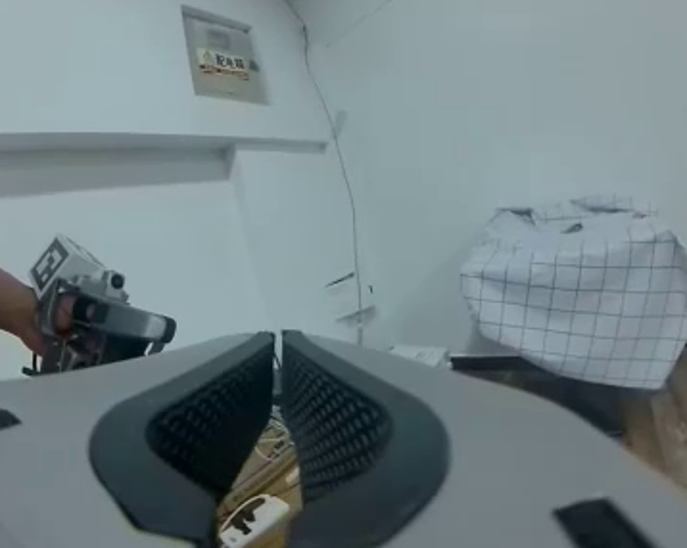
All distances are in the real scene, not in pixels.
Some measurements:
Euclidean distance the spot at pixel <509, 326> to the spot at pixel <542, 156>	0.82 metres
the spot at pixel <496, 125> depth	1.23 metres
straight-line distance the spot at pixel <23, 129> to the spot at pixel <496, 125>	1.93 metres
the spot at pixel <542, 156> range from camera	1.17 metres
